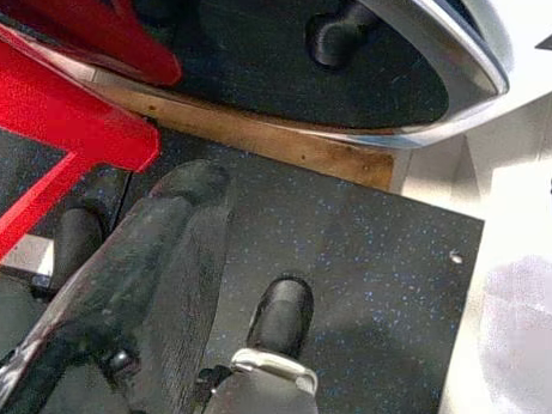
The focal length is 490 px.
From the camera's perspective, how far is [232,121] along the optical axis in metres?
0.72

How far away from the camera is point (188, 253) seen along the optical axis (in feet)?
0.23

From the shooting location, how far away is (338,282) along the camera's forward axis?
2.122 feet

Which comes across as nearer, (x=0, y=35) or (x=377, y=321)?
(x=0, y=35)

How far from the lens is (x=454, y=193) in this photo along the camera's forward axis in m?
0.79

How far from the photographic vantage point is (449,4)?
18.9cm

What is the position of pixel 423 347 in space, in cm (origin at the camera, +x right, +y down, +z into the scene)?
(19.9, 18.8, 64.3)

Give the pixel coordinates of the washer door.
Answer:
[328, 34]

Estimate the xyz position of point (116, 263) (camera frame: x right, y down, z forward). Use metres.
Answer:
(-0.020, 0.007, 0.064)

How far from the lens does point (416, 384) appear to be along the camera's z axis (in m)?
0.64

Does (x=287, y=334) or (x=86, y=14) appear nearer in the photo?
(x=86, y=14)

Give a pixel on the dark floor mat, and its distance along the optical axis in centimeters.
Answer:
(350,237), 64.5 centimeters

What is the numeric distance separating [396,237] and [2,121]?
1.532ft

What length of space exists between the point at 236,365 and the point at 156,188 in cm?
26.2

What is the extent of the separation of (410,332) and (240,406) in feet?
1.44

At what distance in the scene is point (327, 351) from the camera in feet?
2.13

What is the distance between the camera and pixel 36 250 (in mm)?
665

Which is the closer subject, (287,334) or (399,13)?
(399,13)

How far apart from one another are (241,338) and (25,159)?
1.222ft
